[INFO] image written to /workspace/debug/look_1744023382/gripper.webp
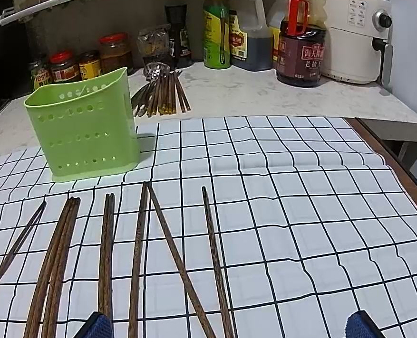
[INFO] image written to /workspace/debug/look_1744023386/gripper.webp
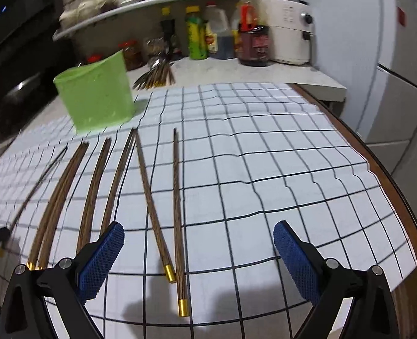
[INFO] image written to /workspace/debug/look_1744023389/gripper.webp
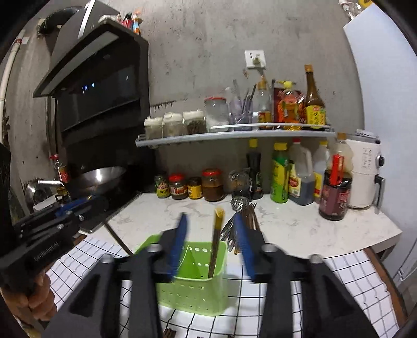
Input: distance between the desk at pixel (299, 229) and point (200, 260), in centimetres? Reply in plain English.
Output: The direct distance between the desk at pixel (299, 229) and point (200, 260) works out to 34.4 cm.
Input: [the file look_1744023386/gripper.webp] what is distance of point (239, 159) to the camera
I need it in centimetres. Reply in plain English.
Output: Point (239, 159) appears at a camera distance of 23.9 cm.
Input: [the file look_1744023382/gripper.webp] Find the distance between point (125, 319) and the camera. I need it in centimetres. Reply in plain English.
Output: Along the camera's viewing axis, point (125, 319) is 23.0 cm out.
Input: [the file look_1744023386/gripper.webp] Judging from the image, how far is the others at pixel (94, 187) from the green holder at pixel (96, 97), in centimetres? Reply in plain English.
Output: The distance of the others at pixel (94, 187) from the green holder at pixel (96, 97) is about 18.2 cm.
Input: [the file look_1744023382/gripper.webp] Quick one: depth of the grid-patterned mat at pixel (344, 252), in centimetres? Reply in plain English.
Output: Seen from the camera, the grid-patterned mat at pixel (344, 252) lies at a depth of 27.7 cm.
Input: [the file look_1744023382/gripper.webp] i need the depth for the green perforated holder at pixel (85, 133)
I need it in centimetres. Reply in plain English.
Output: The camera depth at the green perforated holder at pixel (85, 133) is 37.2 cm.
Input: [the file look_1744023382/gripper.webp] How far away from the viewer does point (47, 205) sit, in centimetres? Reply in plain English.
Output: Relative to the camera, point (47, 205) sits at a depth of 36.4 cm.
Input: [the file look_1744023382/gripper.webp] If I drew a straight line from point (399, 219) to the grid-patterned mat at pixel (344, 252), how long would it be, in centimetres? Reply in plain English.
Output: The real-world distance between point (399, 219) and the grid-patterned mat at pixel (344, 252) is approximately 11.2 cm.
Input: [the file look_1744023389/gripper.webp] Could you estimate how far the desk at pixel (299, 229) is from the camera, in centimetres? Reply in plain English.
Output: The camera is separated from the desk at pixel (299, 229) by 43.4 cm.
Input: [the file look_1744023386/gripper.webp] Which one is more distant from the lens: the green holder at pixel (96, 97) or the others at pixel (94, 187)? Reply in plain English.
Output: Of the green holder at pixel (96, 97) and the others at pixel (94, 187), the one with the larger depth is the green holder.
